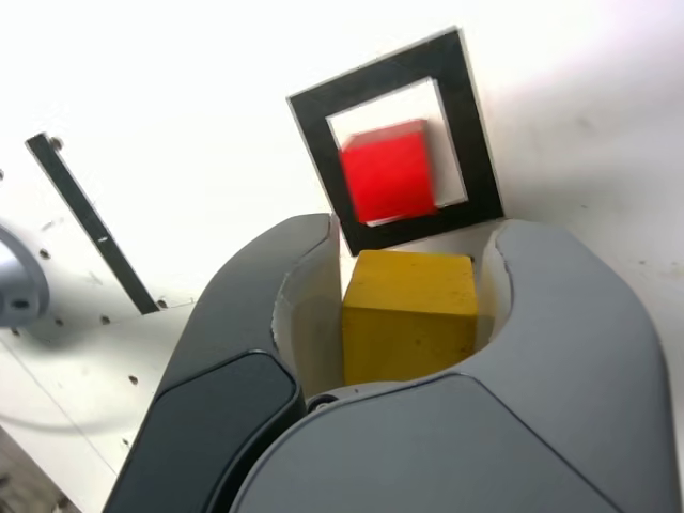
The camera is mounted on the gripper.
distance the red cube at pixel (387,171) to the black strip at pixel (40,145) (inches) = 9.7
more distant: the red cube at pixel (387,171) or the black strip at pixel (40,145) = black strip
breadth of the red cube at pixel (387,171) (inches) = 1.6
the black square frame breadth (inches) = 3.8
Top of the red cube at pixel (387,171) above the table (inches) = 1.6
